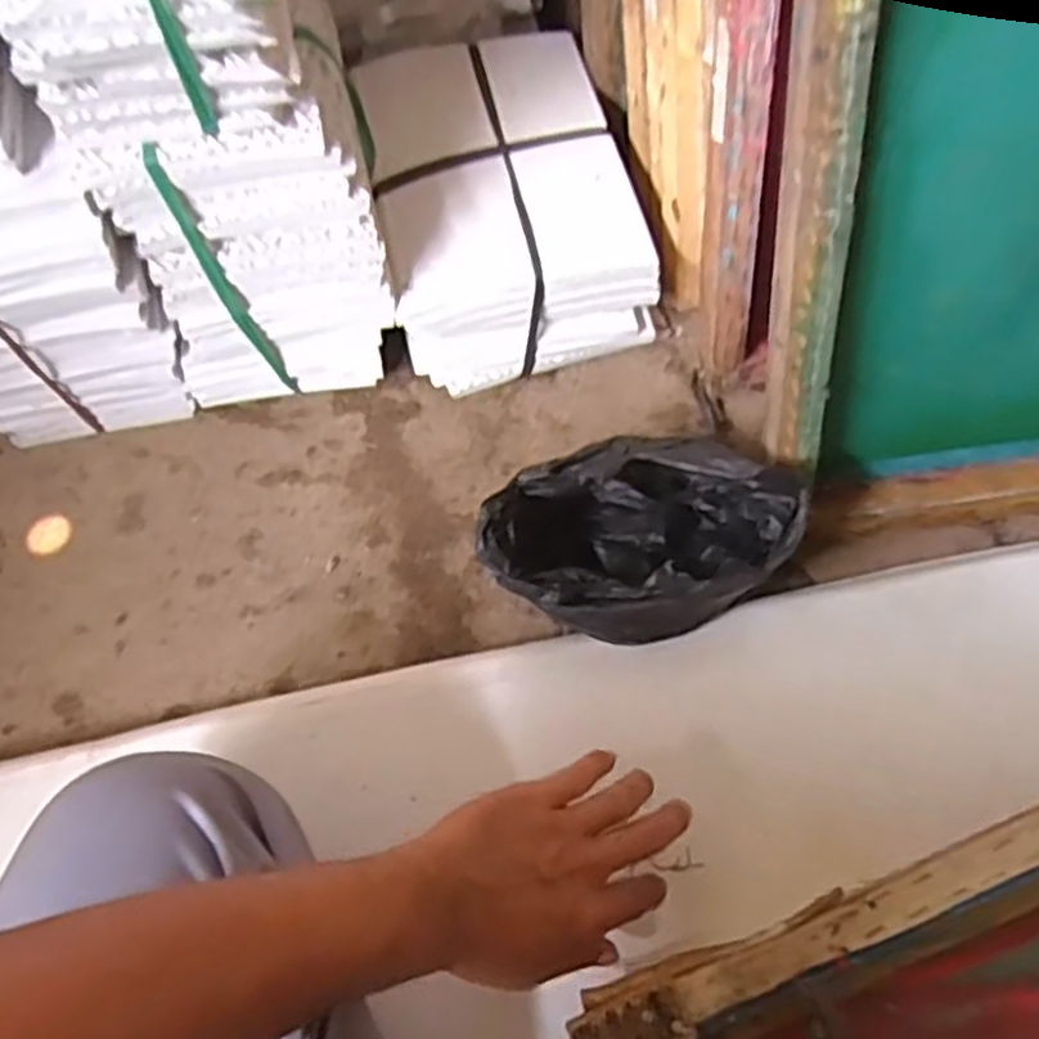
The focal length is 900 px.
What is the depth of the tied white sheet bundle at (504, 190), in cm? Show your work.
Edges: (458, 43), (550, 370)
Actual span ≈ 28.7 cm
Apparent span = √((550 - 458)² + (370 - 43)²) = 340 px
Distance from the camera = focal length × actual span / apparent span = 900 × 28.7 / 340 = 76.0 cm
